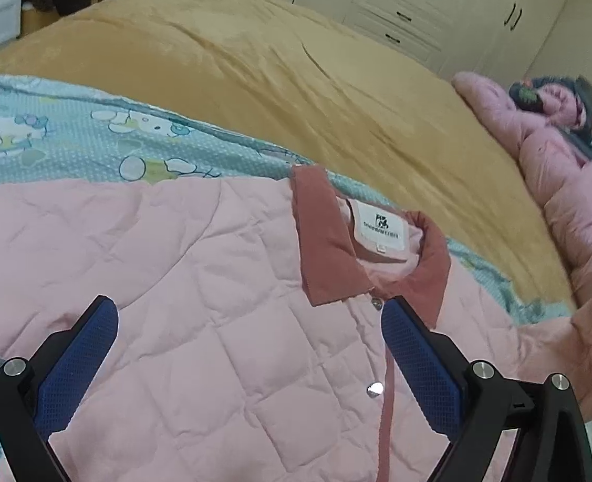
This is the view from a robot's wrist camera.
Roughly how far is the pink quilted jacket near x=154, y=298 from the blue cartoon-print sheet near x=12, y=130 in the actual scene? Use a full sentence.
Measured point to point, the pink quilted jacket near x=154, y=298 and the blue cartoon-print sheet near x=12, y=130 are 306 mm apart.

Roughly how far is pixel x=490, y=32 from the tan blanket near x=248, y=51 in the actual scene? Use a full sentence.
Measured point to point, pixel x=490, y=32 and the tan blanket near x=248, y=51 are 2396 mm apart.

Roughly how far is pixel x=198, y=288 from pixel x=207, y=32 in the actual scene? Use a full sentence.
Measured point to point, pixel x=198, y=288 and pixel x=207, y=32 are 689 mm apart.

Roughly how far is pixel x=283, y=166 from pixel x=481, y=392 in the actual scene? Use a full sentence.
Measured point to point, pixel x=283, y=166 and pixel x=481, y=392 are 382 mm apart.

Roughly how far is pixel x=0, y=122 from pixel x=279, y=40 in the actual scene? Use a full sentence.
Measured point to point, pixel x=0, y=122 and pixel x=279, y=40 are 763 mm apart.

Pick the farther one: the blue cartoon-print sheet near x=12, y=130 or the tan blanket near x=248, y=51. Use a full sentence.
Of the blue cartoon-print sheet near x=12, y=130 and the tan blanket near x=248, y=51, the more remote from the camera is the tan blanket.

What's the distance from my viewpoint to the pink quilted jacket near x=154, y=298? Use a full sentence.
The distance between the lens and the pink quilted jacket near x=154, y=298 is 240 mm.

Pixel x=490, y=32 vs pixel x=0, y=122: is the first one farther from the camera? True or false?
True.

